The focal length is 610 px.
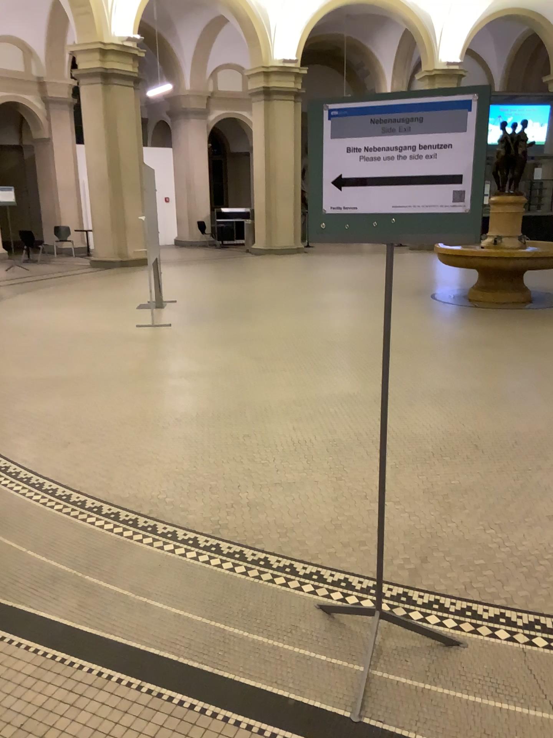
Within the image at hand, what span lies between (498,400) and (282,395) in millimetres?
1648

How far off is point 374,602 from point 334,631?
0.61 feet

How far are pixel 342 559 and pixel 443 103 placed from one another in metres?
1.89

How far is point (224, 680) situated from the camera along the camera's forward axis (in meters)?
2.01

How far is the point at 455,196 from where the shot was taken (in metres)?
1.67

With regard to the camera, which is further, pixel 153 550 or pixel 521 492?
pixel 521 492

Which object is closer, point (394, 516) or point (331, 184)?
point (331, 184)

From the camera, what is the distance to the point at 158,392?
16.1 feet

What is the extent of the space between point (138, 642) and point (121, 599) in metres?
0.28

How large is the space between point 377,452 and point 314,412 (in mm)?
2044

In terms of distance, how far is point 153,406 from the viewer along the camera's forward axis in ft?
15.1

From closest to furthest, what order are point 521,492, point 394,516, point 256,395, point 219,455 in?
point 394,516 < point 521,492 < point 219,455 < point 256,395

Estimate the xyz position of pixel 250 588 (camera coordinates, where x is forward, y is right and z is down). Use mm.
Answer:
(2488, -100, 922)

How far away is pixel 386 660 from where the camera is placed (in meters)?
2.10

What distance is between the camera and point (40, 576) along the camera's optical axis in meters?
2.59

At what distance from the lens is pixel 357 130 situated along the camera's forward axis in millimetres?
1720

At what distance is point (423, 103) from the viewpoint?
1651mm

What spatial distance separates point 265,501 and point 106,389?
227cm

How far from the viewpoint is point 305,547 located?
2.79m

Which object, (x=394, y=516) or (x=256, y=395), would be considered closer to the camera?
(x=394, y=516)

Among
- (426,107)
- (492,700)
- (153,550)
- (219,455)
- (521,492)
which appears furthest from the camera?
(219,455)

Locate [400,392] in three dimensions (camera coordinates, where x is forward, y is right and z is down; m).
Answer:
(4.87, 0.99, 0.25)

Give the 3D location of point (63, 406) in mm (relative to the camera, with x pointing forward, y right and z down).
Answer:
(4645, -1607, 345)
